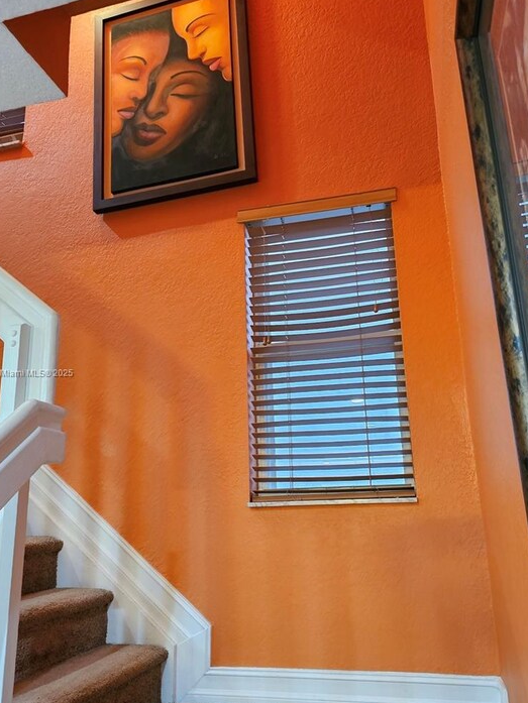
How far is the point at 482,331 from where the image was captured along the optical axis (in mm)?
1335

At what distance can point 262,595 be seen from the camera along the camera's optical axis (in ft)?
5.90

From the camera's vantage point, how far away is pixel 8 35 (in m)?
1.38

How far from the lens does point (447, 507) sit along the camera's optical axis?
1738 mm

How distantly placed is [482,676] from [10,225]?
2.58 metres

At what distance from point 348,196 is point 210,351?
0.79 m

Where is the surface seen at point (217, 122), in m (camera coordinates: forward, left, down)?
(2.26, 0.19, -0.95)

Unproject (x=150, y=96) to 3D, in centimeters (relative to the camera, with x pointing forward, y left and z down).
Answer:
(238, 49, -111)

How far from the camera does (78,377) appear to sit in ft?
7.29

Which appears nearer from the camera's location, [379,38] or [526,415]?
[526,415]

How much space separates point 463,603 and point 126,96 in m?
2.42

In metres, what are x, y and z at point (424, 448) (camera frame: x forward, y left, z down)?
(1.80, -0.55, 0.33)

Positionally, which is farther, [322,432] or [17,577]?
[322,432]

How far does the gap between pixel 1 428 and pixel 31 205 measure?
1687 millimetres

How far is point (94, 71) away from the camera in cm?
251

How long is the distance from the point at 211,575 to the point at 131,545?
1.10 ft

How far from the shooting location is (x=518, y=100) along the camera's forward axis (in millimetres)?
808

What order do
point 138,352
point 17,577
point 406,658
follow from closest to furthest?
point 17,577 → point 406,658 → point 138,352

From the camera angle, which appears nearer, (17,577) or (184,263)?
(17,577)

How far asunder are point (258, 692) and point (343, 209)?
5.68ft

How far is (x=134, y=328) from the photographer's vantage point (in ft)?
7.25

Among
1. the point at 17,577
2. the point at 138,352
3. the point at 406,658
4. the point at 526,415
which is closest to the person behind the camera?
the point at 526,415

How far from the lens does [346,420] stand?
6.24ft
